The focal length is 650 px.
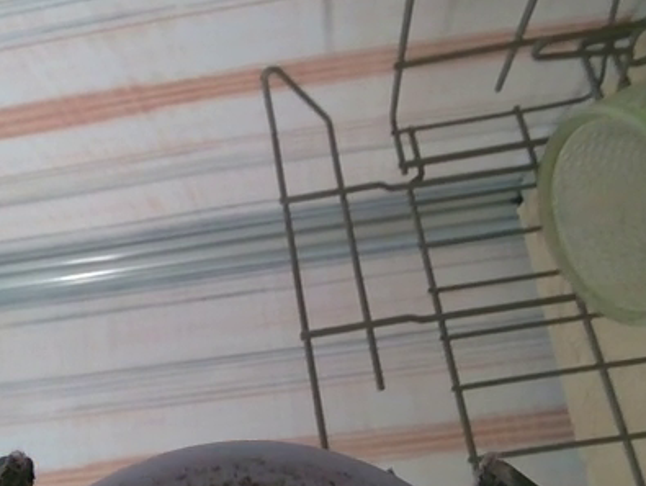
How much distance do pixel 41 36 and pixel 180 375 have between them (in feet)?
1.43

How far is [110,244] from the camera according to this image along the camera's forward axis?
0.74 meters

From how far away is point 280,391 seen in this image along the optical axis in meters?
0.73

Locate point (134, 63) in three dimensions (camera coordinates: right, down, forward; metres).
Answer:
(-0.135, -0.129, 0.455)

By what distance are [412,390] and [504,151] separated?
0.897 ft

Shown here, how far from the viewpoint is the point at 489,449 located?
0.71m

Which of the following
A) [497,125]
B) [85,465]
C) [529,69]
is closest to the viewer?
[529,69]

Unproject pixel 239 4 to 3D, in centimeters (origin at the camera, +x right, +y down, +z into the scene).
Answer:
(-5.5, -15.4, 42.0)

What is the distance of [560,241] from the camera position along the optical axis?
19.6 centimetres

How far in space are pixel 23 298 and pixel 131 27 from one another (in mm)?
472

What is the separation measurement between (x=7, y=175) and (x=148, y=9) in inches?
10.09

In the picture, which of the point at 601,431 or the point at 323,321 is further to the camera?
the point at 323,321

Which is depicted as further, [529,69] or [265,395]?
[265,395]

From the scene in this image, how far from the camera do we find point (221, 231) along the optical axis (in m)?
0.75

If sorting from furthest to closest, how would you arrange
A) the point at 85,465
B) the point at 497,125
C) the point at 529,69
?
the point at 85,465 → the point at 497,125 → the point at 529,69

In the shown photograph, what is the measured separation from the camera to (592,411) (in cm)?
60.0

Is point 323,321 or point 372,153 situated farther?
point 323,321

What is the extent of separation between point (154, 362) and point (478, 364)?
37.0cm

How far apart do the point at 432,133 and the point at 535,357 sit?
287 mm

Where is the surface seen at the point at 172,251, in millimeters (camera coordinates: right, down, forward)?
(-181, 10, 759)

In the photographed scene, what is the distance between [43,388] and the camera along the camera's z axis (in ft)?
2.39

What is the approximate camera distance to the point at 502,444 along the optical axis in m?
0.71

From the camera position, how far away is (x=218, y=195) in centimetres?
67.9
